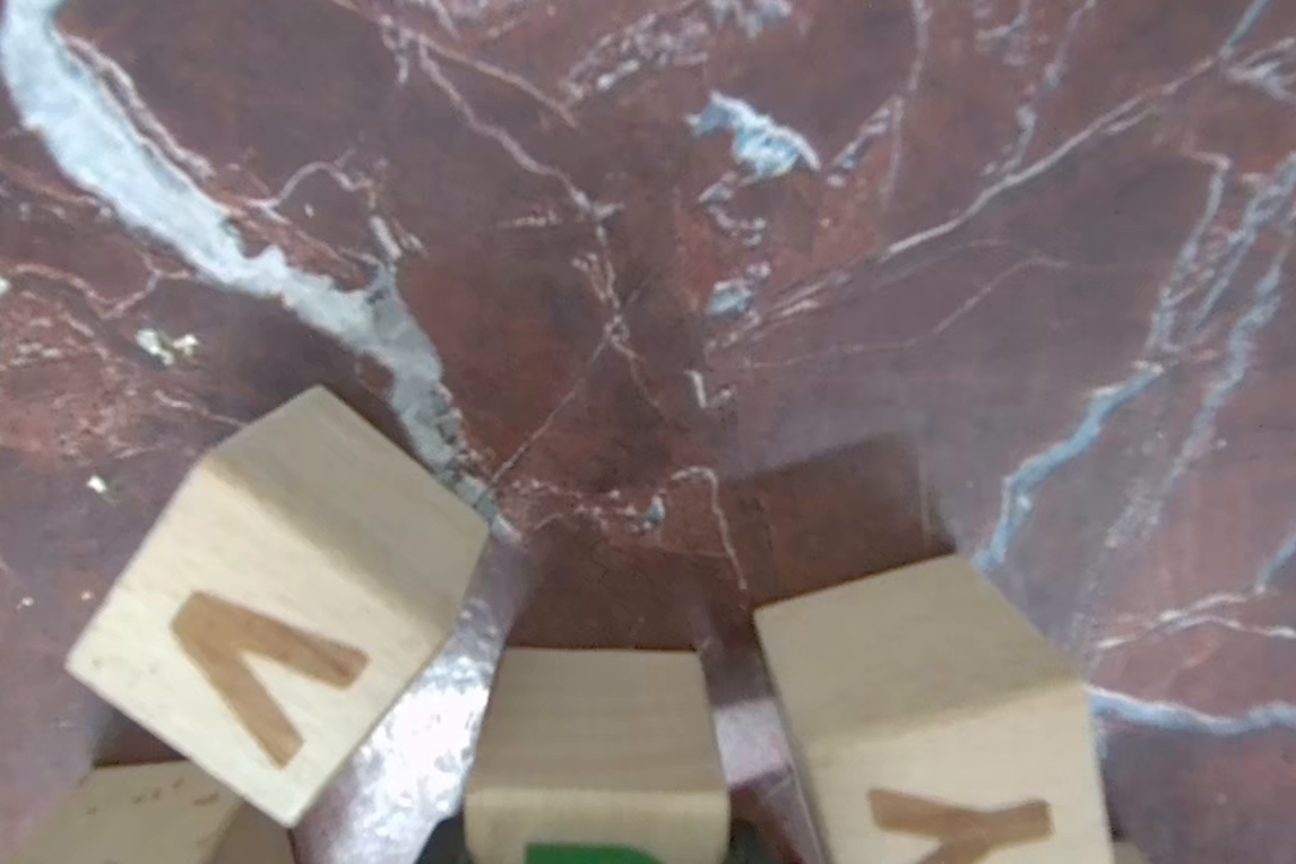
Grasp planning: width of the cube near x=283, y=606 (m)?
0.030 m
